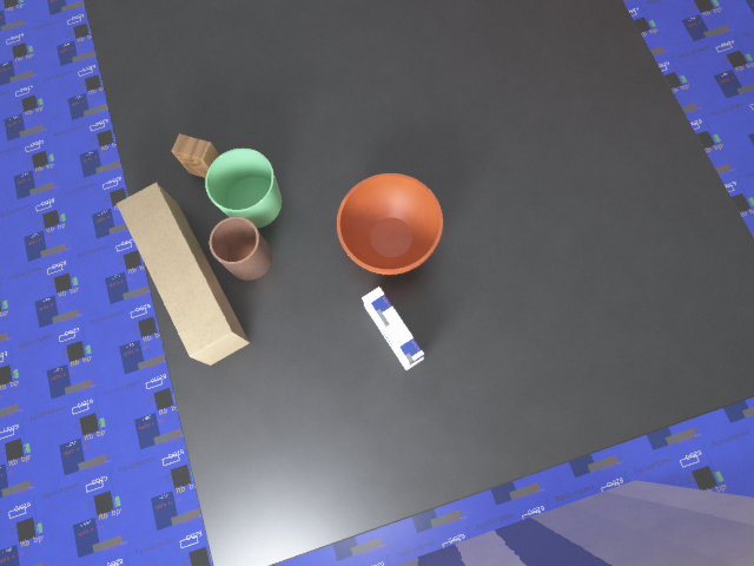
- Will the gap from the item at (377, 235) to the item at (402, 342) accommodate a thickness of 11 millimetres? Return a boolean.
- true
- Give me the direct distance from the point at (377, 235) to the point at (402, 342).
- around 162 millimetres
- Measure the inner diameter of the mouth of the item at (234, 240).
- around 55 millimetres
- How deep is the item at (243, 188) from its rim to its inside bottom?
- around 65 millimetres
